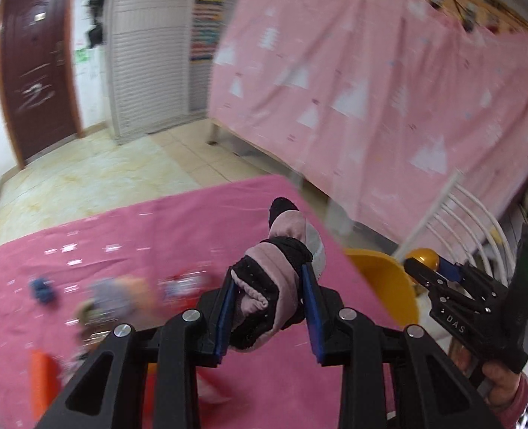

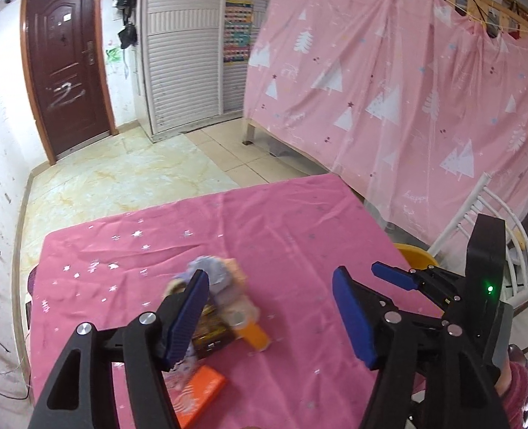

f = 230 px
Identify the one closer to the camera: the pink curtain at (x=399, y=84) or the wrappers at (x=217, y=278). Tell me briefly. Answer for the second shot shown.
The wrappers are in front.
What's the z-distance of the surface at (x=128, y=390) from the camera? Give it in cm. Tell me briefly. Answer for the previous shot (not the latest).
Around 4.3 cm.
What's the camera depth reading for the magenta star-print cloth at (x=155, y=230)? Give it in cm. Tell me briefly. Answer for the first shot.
Depth: 29.6 cm.
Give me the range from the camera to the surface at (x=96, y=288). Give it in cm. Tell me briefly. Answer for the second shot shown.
The surface at (x=96, y=288) sits about 23.9 cm away.
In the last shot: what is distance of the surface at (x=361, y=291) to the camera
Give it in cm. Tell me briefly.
8.9 cm from the camera.
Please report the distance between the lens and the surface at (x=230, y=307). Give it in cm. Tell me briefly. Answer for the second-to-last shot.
8.7 cm, roughly.
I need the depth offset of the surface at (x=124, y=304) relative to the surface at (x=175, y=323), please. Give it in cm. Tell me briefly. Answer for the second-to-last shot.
8.7 cm.
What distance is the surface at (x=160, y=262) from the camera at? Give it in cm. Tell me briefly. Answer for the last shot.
About 28.2 cm from the camera.
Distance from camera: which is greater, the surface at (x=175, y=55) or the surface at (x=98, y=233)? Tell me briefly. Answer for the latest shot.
The surface at (x=175, y=55) is further.
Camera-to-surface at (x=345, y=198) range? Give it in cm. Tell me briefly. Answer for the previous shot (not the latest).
Approximately 117.5 cm.
